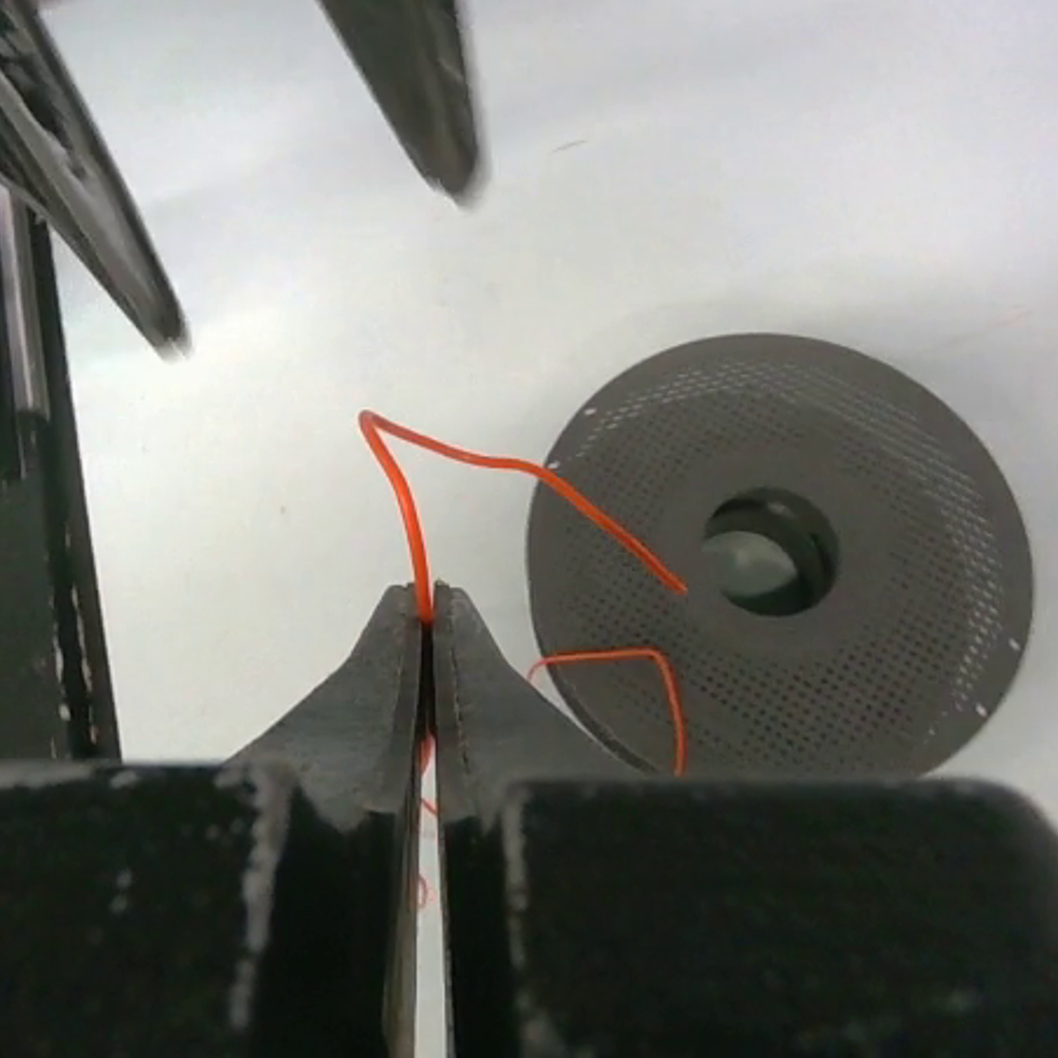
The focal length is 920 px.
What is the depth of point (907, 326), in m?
0.47
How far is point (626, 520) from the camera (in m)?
0.39
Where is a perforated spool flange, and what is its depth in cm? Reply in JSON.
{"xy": [881, 677], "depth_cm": 35.1}
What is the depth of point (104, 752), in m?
0.45
